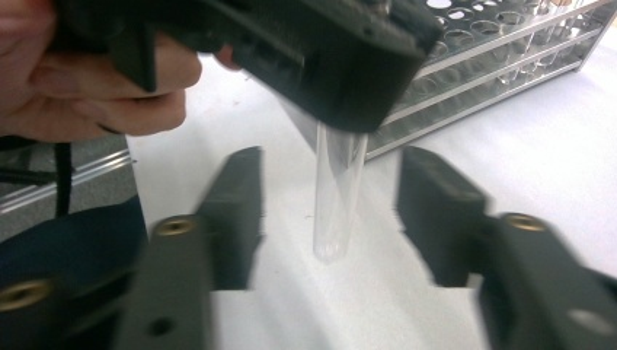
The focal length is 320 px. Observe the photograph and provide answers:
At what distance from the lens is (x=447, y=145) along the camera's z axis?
25.2 cm

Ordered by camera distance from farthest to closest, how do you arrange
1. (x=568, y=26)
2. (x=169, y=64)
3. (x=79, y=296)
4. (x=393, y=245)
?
(x=568, y=26)
(x=393, y=245)
(x=169, y=64)
(x=79, y=296)

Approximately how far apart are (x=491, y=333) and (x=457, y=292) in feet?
0.424

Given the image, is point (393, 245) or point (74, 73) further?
point (393, 245)

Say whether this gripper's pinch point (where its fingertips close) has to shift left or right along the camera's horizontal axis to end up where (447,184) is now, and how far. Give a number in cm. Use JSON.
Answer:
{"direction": "right", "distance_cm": 2.6}

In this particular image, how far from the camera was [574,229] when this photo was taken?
0.200 metres

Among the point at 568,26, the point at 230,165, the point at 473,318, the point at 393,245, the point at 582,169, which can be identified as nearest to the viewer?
the point at 230,165

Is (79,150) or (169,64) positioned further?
(79,150)

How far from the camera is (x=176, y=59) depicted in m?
0.128

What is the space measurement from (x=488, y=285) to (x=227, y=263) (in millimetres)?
61

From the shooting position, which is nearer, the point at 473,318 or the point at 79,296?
the point at 79,296

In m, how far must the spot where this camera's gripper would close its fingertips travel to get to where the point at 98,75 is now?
0.096

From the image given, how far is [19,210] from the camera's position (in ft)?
3.710

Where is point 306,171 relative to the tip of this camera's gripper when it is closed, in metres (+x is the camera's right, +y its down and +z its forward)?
(-0.010, -0.009, 0.136)

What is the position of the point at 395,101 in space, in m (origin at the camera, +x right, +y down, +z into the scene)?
(0.018, -0.015, 0.066)

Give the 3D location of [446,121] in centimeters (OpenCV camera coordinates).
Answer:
(11.2, -4.3, 25.6)

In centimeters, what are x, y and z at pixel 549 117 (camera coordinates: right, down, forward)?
(20.1, -4.8, 26.1)

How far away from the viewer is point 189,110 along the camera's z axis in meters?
0.309

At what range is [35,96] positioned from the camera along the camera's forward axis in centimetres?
13.6

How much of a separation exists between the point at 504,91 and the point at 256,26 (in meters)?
0.270

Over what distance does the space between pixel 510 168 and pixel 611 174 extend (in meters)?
0.066

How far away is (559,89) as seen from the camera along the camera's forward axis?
28.1 cm

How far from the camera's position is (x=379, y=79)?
2.41 inches

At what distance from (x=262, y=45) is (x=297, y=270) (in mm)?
159

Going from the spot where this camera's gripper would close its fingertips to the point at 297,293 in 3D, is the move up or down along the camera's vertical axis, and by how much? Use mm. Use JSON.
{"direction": "down", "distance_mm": 65}

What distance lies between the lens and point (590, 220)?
20.2cm

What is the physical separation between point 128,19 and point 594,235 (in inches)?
10.31
